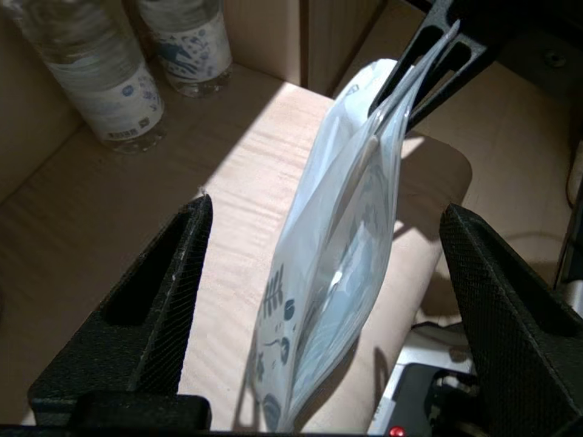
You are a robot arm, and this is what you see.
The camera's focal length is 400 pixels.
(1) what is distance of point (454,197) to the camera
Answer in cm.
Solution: Approx. 35.3 cm.
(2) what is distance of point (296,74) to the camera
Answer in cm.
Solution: Approx. 40.0 cm.
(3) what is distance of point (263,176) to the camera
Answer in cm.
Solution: Approx. 35.6 cm.
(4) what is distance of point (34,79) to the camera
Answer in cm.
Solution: Approx. 33.0 cm.
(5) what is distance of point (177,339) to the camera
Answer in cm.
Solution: Approx. 8.8 cm.
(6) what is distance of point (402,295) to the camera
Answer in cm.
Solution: Approx. 30.5 cm.
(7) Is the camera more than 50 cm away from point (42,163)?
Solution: No.
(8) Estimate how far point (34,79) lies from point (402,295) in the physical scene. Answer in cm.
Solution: Approx. 34.8 cm.
